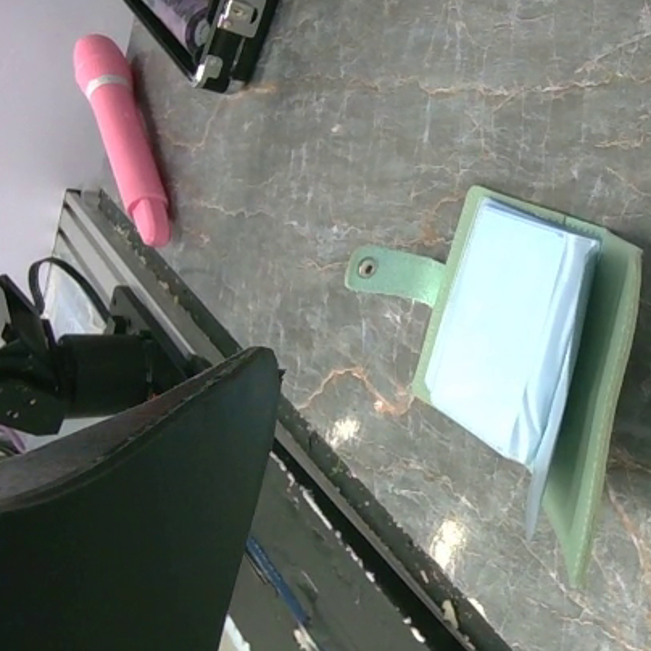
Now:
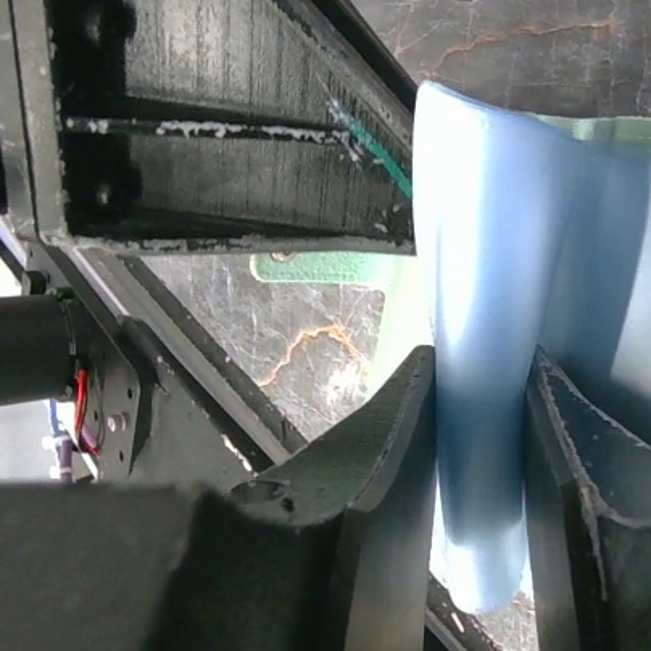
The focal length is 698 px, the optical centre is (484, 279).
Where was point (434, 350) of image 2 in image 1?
moved
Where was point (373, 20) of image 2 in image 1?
[398, 173]
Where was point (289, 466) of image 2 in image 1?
on the gripper
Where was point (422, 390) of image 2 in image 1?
on the gripper
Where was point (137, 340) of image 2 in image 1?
[201, 374]
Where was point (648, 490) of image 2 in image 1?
on the gripper
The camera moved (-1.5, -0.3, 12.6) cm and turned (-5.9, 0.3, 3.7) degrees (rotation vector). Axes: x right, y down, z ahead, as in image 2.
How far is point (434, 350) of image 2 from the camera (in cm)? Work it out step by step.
Same point in image 1: it moved, so can't triangulate
Estimated depth ≈ 13.4 cm
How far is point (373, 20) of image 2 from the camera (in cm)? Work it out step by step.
Same point in image 1: (398, 173)
Lens distortion: small
With the camera's turn undone = (398, 173) rotated by (5.9, -0.3, -3.7) degrees = (383, 104)
Shift in y = 104 - 20 = 84 px
Pixels from centre = 104 - 279 = -175 px
Depth = (focal length × move down - pixels from centre × move ahead) / shift = (698 × (-0.3) - (-175) × 12.6) / 84 = (-209.4 - (-2205)) / 84 = 1995.6 / 84 = 23.8 cm
